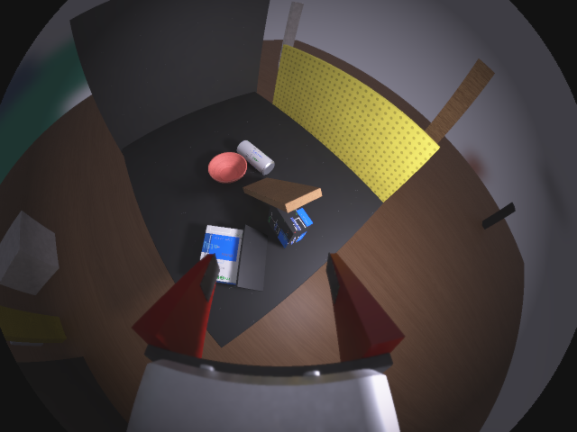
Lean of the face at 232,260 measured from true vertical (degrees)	90
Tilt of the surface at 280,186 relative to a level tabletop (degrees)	46
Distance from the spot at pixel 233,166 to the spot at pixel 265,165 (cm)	11
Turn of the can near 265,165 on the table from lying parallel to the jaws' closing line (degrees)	44
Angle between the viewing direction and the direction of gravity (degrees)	28
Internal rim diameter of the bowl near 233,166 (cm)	11
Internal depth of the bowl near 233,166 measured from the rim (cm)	4
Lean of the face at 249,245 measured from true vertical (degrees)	47
